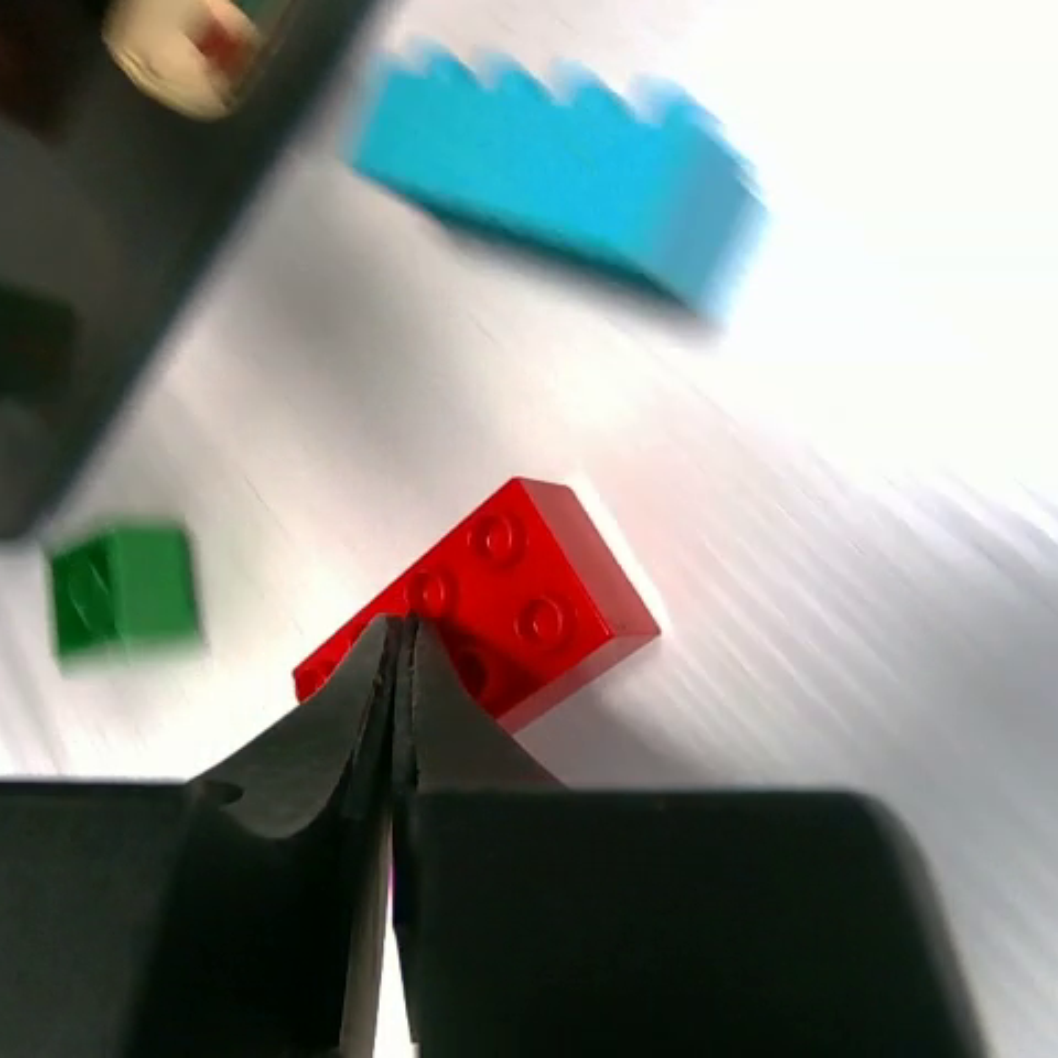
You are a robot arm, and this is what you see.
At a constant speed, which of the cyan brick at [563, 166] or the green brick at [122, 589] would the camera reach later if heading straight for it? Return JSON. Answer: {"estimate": "the green brick"}
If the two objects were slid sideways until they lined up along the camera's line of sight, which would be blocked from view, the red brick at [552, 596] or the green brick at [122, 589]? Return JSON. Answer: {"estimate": "the green brick"}
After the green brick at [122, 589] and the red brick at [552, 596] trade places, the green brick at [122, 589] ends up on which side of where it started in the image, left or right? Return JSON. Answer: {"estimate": "right"}
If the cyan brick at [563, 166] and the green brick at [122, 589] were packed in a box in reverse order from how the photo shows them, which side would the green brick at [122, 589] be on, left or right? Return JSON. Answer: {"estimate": "right"}
